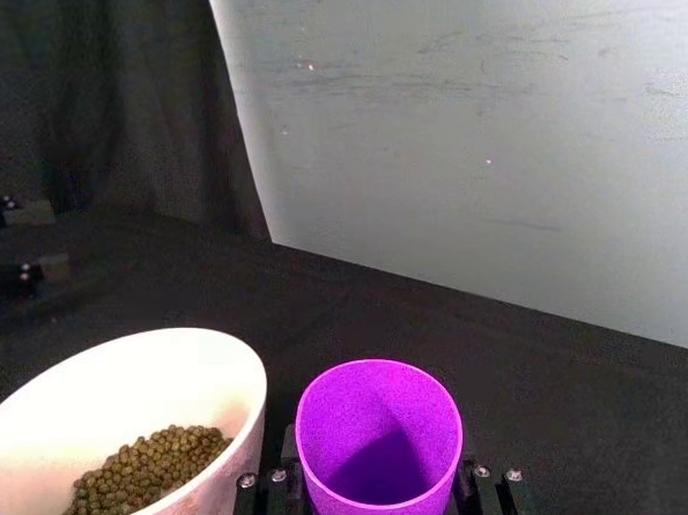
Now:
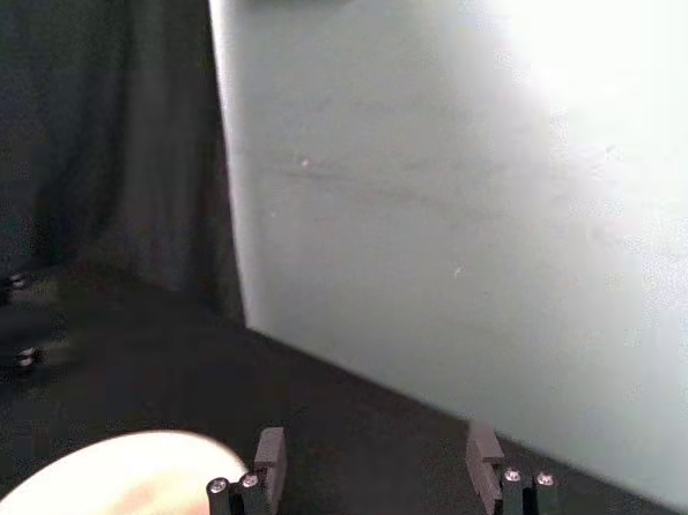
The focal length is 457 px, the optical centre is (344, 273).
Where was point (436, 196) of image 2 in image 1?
[457, 78]
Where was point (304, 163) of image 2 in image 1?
[310, 67]
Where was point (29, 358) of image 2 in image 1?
[29, 273]
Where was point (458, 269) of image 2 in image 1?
[489, 158]
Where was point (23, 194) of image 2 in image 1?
[24, 139]
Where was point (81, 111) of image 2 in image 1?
[64, 41]
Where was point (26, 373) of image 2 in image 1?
[29, 294]
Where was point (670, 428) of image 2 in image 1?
out of view
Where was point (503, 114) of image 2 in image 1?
out of view
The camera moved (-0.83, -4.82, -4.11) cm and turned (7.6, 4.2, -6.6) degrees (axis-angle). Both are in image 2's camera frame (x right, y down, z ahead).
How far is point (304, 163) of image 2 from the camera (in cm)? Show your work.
Match in image 1: (310, 67)
Lens distortion: small
Without the rotation = (310, 67) rotated by (-7.6, -4.2, 6.6) degrees = (298, 131)
Parallax in y = 131 − 163 = -32 px
Pixels from centre = 131 − 273 = -142 px
Depth = (focal length × move down − pixels from centre × move ahead) ÷ parallax = (457 × (-4.82) − (-142) × (-4.11)) ÷ (-32) = (-2202.74 − 583.62) ÷ (-32) = -2786.36 ÷ (-32) = 87.1 cm
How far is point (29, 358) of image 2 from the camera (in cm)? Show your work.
Match in image 1: (29, 273)
Lens distortion: small
Without the rotation = (29, 273) rotated by (-7.6, -4.2, 6.6) degrees = (-26, 295)
Parallax in y = 295 − 358 = -63 px
Pixels from centre = 295 − 273 = 22 px
Depth = (focal length × move down − pixels from centre × move ahead) ÷ parallax = (457 × (-4.82) − 22 × (-4.11)) ÷ (-63) = (-2202.74 − (-90.42)) ÷ (-63) = -2112.32 ÷ (-63) = 33.5 cm
